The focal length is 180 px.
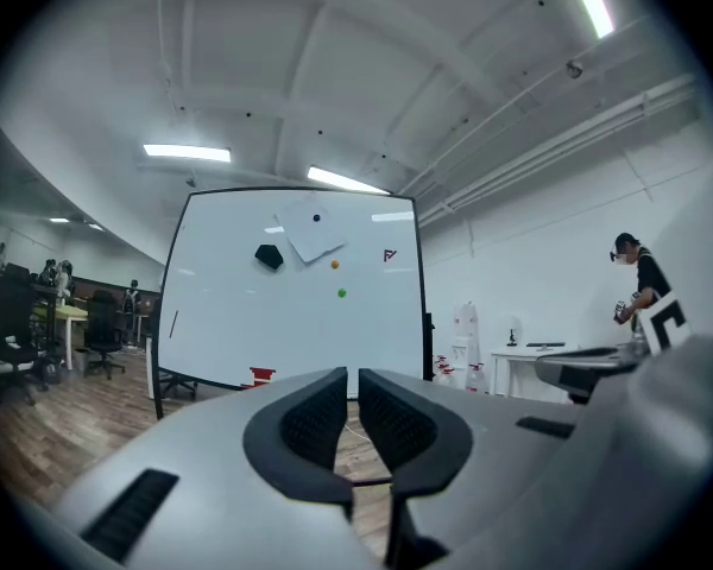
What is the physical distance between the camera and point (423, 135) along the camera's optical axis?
2218 mm

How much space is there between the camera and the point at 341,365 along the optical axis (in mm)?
646

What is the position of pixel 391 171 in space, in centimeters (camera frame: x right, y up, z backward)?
(65.5, 211.6, -297.2)

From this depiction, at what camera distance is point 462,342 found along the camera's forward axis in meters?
2.277

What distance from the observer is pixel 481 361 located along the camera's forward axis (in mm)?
2170

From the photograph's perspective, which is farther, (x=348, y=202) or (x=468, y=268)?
(x=468, y=268)

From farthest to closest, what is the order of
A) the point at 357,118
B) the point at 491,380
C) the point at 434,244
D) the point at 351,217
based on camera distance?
the point at 434,244, the point at 357,118, the point at 491,380, the point at 351,217

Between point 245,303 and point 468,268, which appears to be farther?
point 468,268

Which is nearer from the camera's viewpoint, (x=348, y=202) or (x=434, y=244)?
(x=348, y=202)

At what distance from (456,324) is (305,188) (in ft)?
8.630

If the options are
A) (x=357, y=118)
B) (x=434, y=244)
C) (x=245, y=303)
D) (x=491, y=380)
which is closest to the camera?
(x=245, y=303)

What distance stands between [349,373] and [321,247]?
512mm

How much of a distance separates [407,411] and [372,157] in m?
3.472

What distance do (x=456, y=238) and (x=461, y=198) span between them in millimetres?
785

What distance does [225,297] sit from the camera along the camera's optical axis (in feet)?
2.091

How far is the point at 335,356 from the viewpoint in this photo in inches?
25.62

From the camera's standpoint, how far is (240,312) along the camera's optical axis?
2.083 ft

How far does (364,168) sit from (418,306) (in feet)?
10.288

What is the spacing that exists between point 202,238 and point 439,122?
3.195 metres

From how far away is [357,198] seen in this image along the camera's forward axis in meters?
0.801

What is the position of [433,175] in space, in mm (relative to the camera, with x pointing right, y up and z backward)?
(1356, 1937, -2723)

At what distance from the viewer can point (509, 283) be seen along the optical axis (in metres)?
2.019

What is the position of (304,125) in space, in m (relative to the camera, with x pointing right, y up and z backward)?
(-0.767, 2.370, -2.066)
